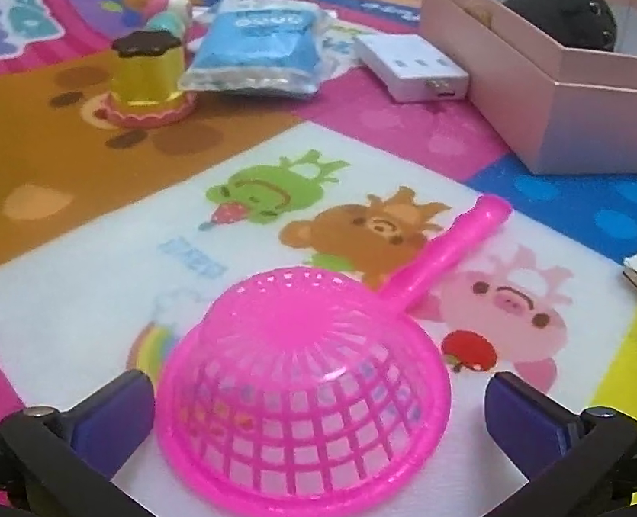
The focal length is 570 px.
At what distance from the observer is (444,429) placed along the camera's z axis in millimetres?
140

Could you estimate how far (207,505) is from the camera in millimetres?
127

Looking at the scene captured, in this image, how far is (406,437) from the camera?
13.2 centimetres

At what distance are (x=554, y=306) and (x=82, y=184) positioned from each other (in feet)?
0.689

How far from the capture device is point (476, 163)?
0.904 feet

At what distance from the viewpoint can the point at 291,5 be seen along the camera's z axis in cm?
34.0

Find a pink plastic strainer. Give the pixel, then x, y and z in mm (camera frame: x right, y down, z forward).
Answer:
(309, 425), at (-2, 37, 125)

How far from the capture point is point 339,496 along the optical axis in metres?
0.126

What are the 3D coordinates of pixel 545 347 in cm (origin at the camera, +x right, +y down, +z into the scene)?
(7.5, 3.0, 17.8)

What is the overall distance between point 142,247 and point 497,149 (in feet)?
0.611

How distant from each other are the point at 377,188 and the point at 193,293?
9.8cm

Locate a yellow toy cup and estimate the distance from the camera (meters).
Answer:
(149,82), 0.291 meters

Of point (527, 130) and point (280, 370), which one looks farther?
point (527, 130)

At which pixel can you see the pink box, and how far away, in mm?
(622, 97), 246 mm

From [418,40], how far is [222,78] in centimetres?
14.5

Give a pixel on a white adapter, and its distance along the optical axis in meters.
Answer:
(412, 67), 0.328 meters

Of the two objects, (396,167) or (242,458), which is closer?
(242,458)

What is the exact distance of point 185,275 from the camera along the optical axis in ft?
0.666

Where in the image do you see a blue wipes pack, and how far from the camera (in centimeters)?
(259,52), 30.3 centimeters

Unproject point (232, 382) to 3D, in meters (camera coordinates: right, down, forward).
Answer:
(-0.019, 0.028, 0.126)

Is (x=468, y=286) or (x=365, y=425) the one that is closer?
(x=365, y=425)

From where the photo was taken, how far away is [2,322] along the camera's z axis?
17.8 centimetres
